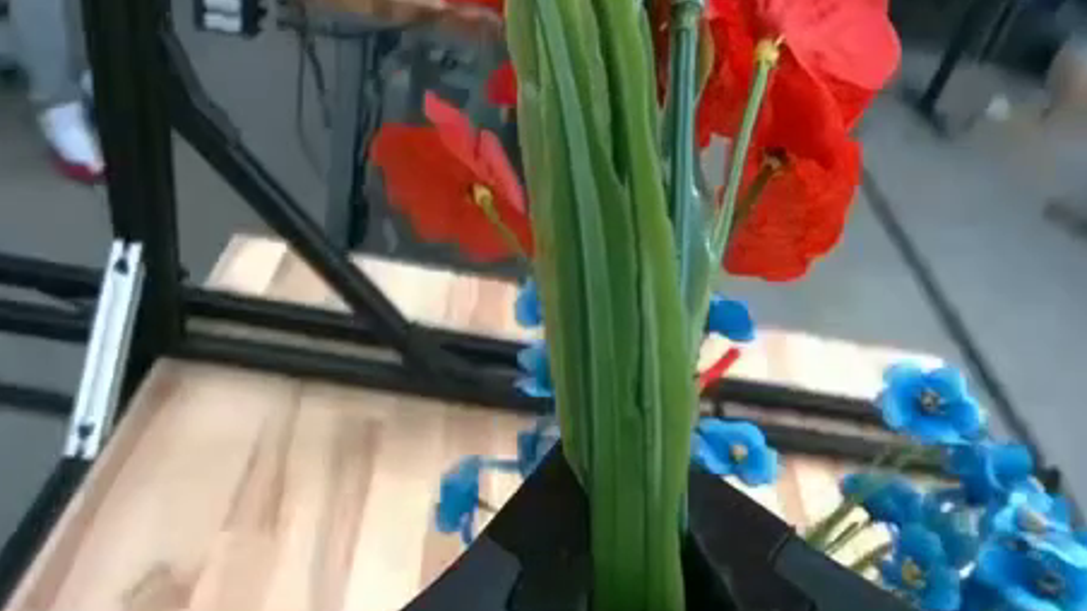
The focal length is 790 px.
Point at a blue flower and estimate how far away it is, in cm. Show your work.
Location: (931, 410)
Endpoints: (878, 404), (975, 404)
Apparent size = 975 - 878 = 97 px
Physical size ≈ 3.2 cm
Distance from the camera = focal length · physical size / apparent size = 790 · 3.2 / 97 = 26.1 cm
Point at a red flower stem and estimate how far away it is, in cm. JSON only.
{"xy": [765, 51], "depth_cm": 10.1}
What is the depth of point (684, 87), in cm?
9.4
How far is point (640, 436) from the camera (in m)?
0.082
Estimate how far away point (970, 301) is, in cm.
281.6
